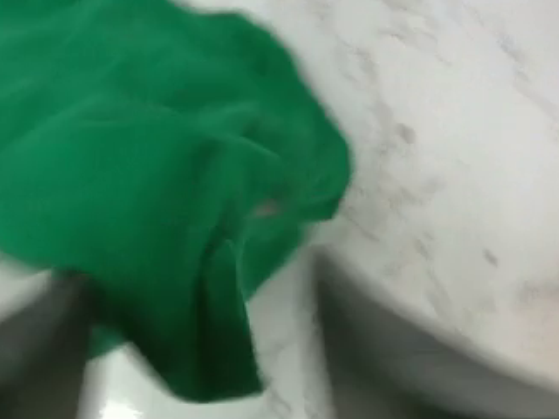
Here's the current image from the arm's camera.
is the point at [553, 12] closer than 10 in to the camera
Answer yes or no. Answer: No
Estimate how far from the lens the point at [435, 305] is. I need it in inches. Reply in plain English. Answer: The estimated depth of the point at [435, 305] from the camera is 15.7 in.
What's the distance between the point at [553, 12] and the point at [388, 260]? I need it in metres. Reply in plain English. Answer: The distance separating the point at [553, 12] and the point at [388, 260] is roughly 0.211 m.
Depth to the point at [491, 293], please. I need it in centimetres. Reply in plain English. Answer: From where the picture was taken, the point at [491, 293] is about 39.9 cm away.
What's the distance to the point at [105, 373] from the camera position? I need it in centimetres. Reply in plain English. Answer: The point at [105, 373] lies at roughly 39.7 cm from the camera.
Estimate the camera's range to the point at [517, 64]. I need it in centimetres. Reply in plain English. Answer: The distance from the camera to the point at [517, 64] is 45.2 cm.
